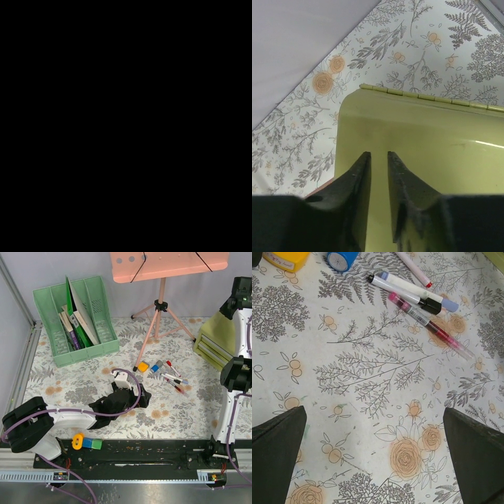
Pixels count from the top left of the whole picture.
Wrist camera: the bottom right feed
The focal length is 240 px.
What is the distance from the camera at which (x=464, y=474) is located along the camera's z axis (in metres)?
0.11

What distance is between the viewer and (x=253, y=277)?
22.8 cm

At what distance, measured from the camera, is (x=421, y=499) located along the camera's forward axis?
0.25 m

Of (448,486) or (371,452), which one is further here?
(448,486)

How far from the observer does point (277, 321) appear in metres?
0.23

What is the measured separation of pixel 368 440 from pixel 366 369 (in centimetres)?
7.4

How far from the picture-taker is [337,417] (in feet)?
0.75

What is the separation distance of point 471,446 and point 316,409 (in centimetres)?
15.3

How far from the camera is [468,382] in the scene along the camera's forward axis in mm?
329

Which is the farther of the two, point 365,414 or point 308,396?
point 365,414

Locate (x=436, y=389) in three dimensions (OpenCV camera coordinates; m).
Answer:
(0.072, 0.014, 0.298)

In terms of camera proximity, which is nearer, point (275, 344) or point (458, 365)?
point (275, 344)

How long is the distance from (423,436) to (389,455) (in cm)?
4.9

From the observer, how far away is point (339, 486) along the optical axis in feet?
0.70

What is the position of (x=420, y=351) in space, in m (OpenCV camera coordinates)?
(0.053, -0.032, 0.302)

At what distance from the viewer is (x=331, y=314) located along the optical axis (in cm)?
25.7

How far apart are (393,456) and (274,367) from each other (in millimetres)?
144
